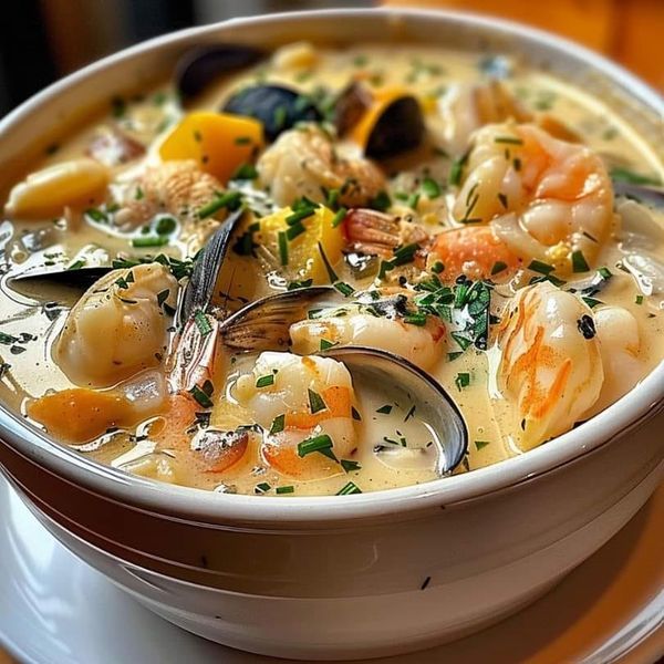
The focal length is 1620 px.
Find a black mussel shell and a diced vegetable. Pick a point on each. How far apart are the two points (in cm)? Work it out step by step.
Black mussel shell: at (207, 269), depth ≈ 44.4 cm
Diced vegetable: at (214, 142), depth ≈ 51.2 cm
Gap across the image ≈ 4.3 cm
Depth gap = 51.2 − 44.4 = 6.8 cm
Distance = √(gap across the image² + depth gap²) = √(4.3² + 6.8²) = 8.0 cm
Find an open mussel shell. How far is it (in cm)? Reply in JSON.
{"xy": [413, 393], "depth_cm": 40.5}
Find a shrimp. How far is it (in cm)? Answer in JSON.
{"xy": [435, 247], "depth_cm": 45.6}
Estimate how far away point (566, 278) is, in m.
0.452
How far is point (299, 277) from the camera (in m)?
0.454
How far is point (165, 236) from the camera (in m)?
0.482
